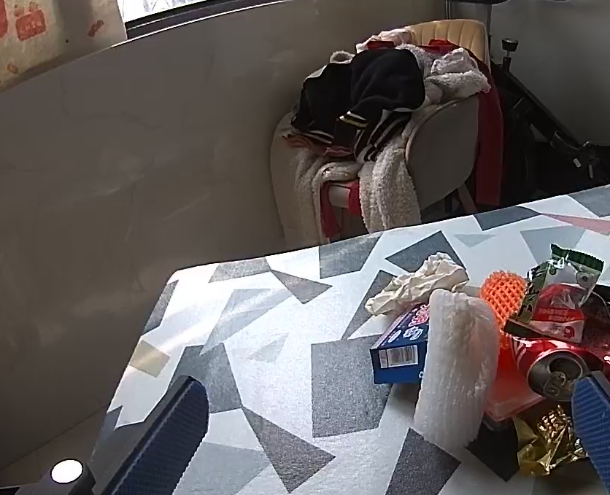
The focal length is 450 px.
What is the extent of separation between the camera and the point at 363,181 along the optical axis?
3.523 feet

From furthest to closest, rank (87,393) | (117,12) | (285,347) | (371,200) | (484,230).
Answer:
(87,393) → (117,12) → (371,200) → (484,230) → (285,347)

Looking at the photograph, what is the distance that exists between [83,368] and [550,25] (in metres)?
1.93

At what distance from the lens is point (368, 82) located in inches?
41.83

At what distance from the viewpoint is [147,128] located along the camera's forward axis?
119.4 cm

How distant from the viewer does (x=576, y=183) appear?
1128 mm

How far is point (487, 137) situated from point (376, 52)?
0.38m

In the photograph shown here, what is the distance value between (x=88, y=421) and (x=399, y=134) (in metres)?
1.33

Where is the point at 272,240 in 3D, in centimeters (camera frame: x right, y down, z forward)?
(-10.8, -2.4, 149.0)

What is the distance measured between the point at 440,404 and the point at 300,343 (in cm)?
24.8

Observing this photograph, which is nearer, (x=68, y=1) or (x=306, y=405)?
(x=306, y=405)

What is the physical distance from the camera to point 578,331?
311 mm

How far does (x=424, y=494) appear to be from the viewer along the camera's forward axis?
31.0cm

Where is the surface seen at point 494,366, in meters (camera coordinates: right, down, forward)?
(0.141, 0.092, 0.311)

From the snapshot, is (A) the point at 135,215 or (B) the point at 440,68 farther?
(A) the point at 135,215

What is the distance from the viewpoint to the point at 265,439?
0.41m

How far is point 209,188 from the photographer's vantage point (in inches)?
52.86

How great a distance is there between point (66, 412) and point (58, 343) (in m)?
0.26

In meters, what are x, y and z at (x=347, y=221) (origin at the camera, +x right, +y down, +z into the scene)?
(0.113, -0.070, 1.190)

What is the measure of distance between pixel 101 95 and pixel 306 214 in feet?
2.26

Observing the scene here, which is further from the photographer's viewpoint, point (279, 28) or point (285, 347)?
point (279, 28)

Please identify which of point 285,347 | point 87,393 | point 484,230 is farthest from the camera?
point 87,393

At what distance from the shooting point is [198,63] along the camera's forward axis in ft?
3.98
